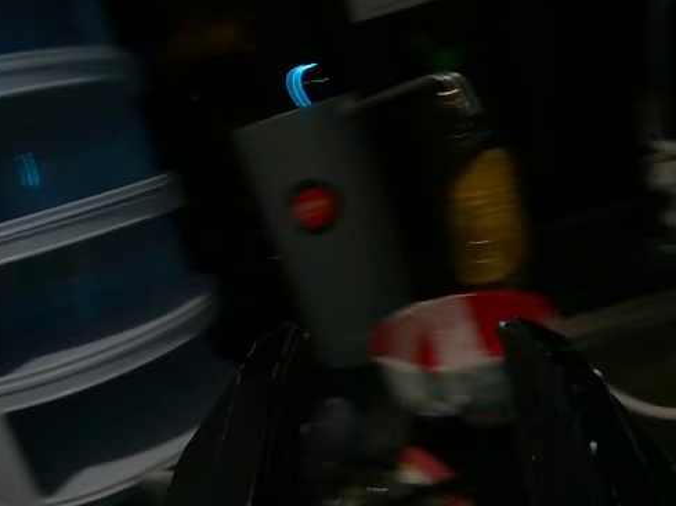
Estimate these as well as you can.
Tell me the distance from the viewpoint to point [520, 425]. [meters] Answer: Approx. 0.098 m
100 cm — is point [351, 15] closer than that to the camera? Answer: Yes
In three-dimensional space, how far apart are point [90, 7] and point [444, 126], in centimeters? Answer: Approx. 34.2 cm
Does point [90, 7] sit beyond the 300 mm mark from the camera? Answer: Yes
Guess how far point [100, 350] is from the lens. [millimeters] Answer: Approx. 413 mm
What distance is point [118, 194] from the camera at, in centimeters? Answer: Approx. 42.8 cm
